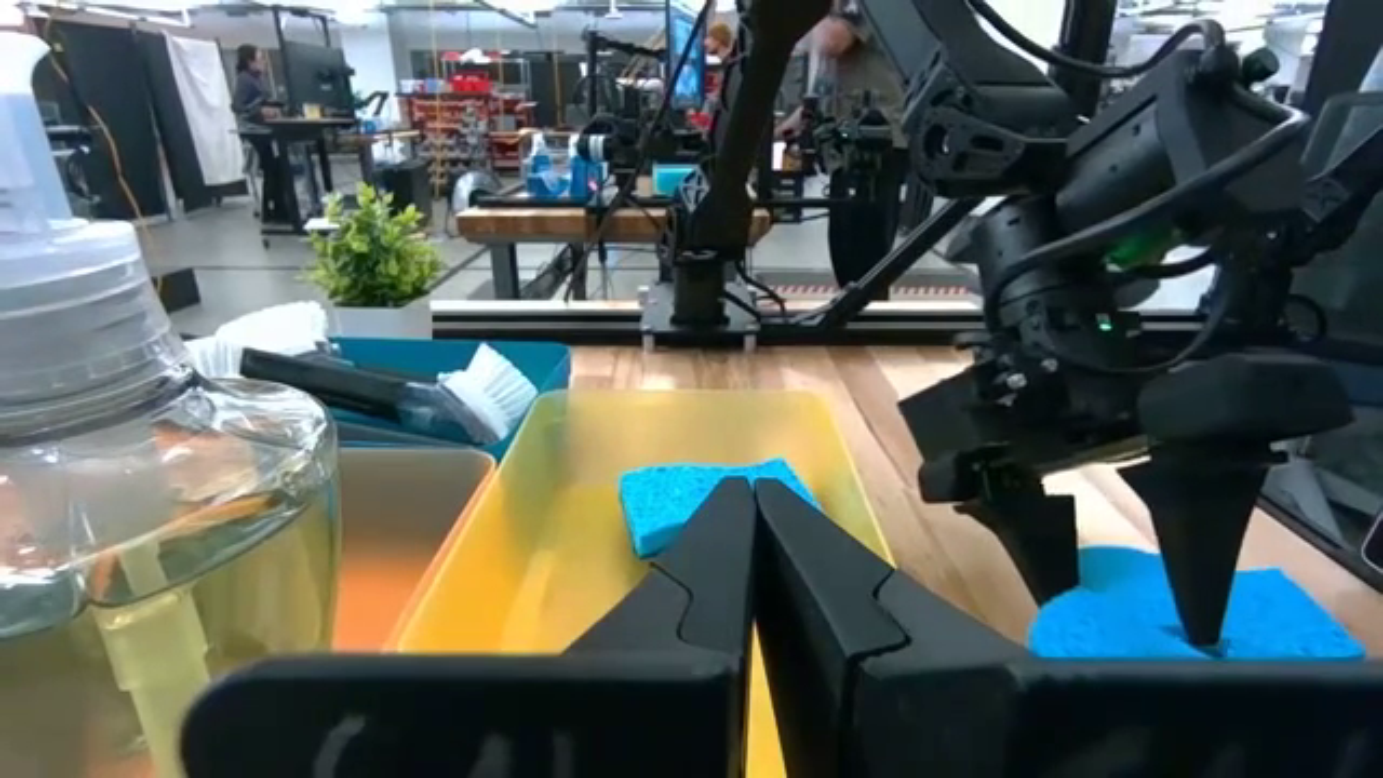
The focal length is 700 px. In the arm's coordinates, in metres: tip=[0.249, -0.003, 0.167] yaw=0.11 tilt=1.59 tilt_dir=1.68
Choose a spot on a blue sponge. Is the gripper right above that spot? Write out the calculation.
Blue sponge: pixel (1111, 619)
Where the gripper would land: below the picture
Offset right in the picture ≈ 0.186 m
Offset up in the picture ≈ 0.177 m
Picture right, in the arm's axes = (cos(yaw), sin(yaw)) = (cos(0.11), sin(0.11)) = (0.994, 0.110)
Picture up, in the arm's axes = (-sin(yaw), cos(yaw)) = (-0.110, 0.994)
Move = offset right × picture right + offset up × picture up = 0.186 × (0.994, 0.110) + 0.177 × (-0.110, 0.994) = (0.165, 0.196) m
Goal = tip + move = (0.249, -0.003) + (0.165, 0.196) = (0.414, 0.193) m
Distance to move = √(0.165² + 0.196²) = 0.256 m
Lined up (within 0.02 m)? 0.256 ≥ 0.02, so no
